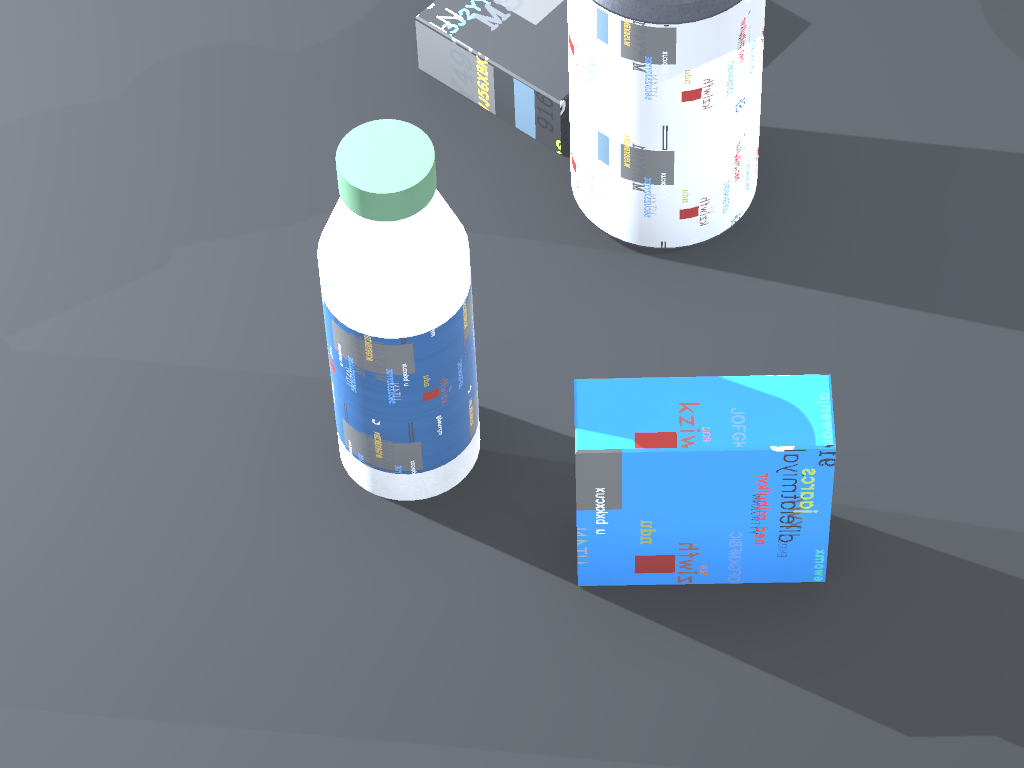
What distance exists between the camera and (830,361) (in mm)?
1152

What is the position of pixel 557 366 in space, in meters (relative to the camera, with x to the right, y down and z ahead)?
(0.016, -0.006, 1.153)

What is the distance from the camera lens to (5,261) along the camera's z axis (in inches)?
46.80

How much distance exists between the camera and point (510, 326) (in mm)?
1165

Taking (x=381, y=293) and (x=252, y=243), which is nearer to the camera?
(x=381, y=293)

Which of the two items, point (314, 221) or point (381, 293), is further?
point (314, 221)

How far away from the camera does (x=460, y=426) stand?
43.40 inches

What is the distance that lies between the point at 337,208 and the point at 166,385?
0.466ft

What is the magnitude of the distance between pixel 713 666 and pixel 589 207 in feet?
0.62

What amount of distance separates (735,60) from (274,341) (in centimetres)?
18.7

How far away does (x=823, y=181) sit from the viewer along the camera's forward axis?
1201 millimetres

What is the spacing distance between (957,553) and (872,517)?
1.21 inches

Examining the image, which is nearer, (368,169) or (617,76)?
(368,169)

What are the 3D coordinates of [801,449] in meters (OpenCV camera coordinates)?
(0.089, 0.020, 1.038)

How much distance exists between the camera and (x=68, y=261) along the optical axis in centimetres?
118.8

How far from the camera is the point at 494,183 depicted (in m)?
1.21

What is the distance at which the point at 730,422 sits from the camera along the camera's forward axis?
1.04 m
